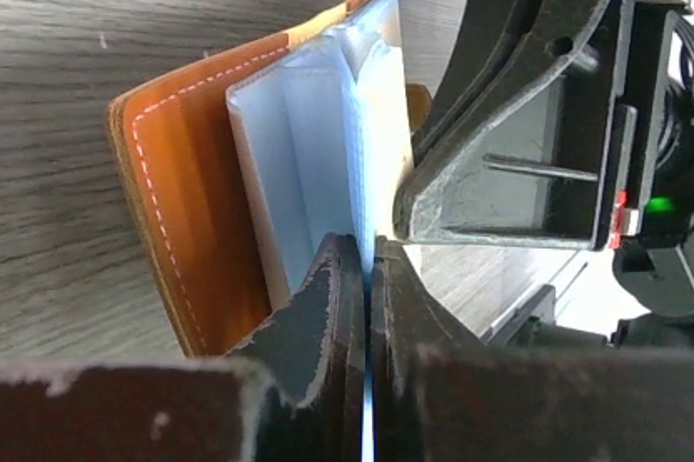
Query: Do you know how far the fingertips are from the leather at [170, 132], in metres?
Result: roughly 0.05 meters
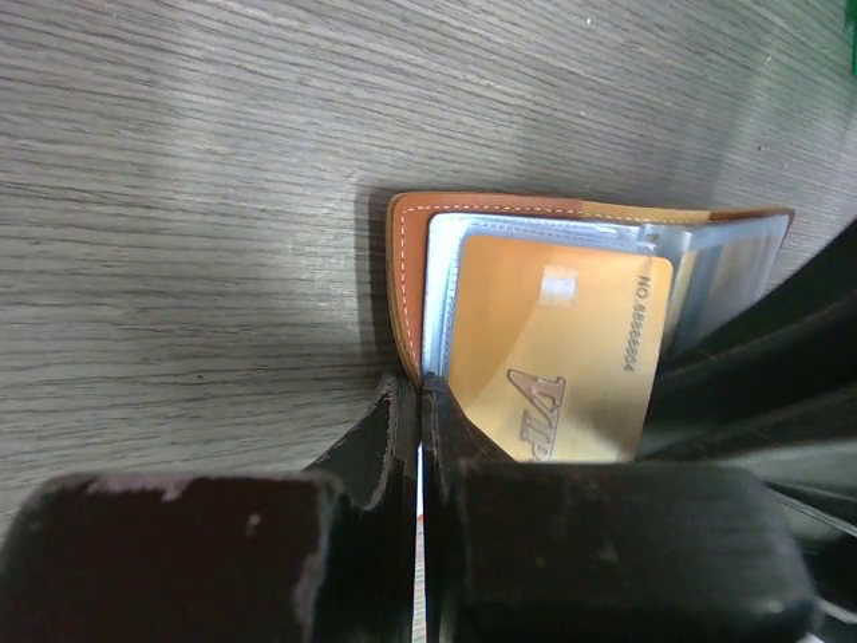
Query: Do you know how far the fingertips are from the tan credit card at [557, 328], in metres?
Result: roughly 0.04 meters
